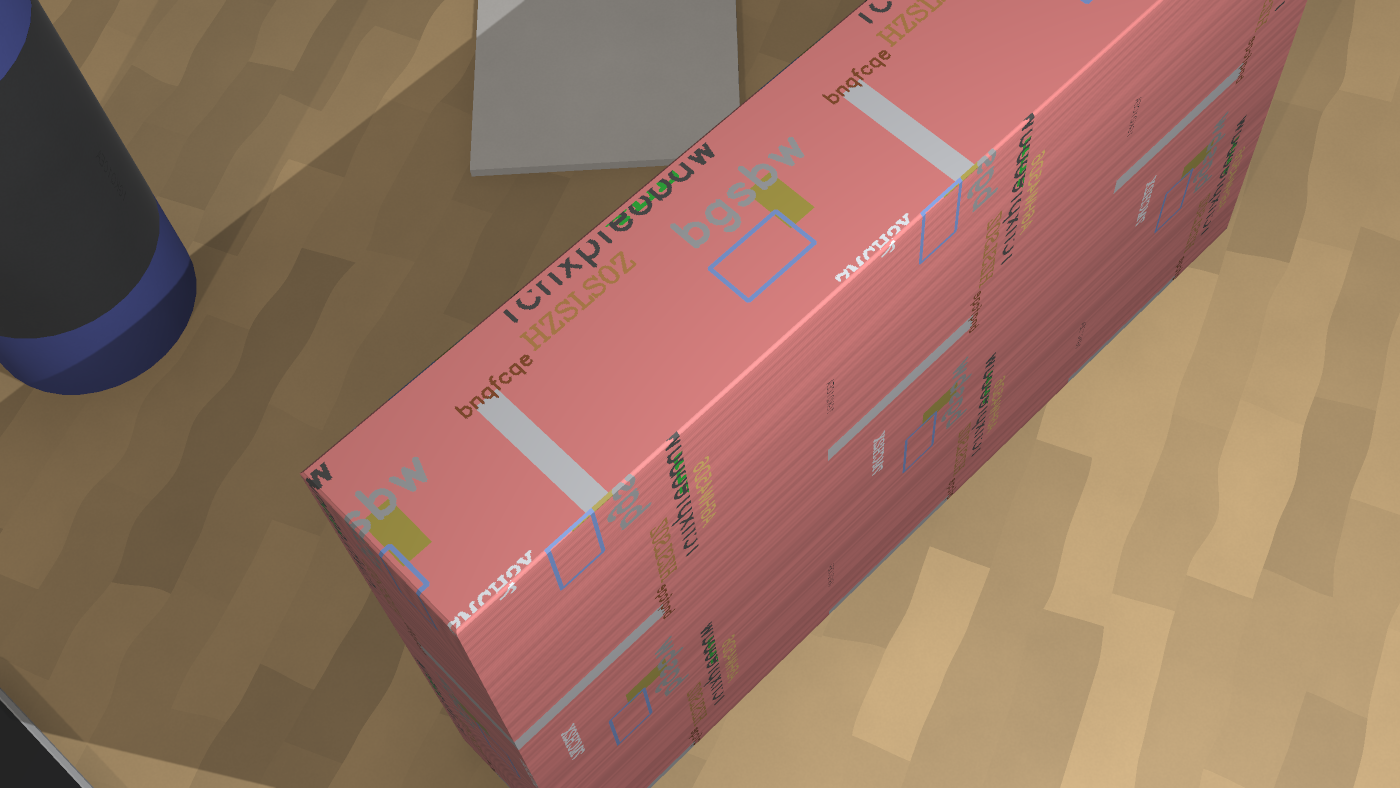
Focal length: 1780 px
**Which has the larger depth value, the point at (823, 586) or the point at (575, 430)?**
the point at (823, 586)

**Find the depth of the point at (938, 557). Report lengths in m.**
0.574m

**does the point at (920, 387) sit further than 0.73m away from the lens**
no

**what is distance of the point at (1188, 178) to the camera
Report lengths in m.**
0.547m

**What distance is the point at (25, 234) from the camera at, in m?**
0.544m

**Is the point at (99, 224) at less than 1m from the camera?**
yes

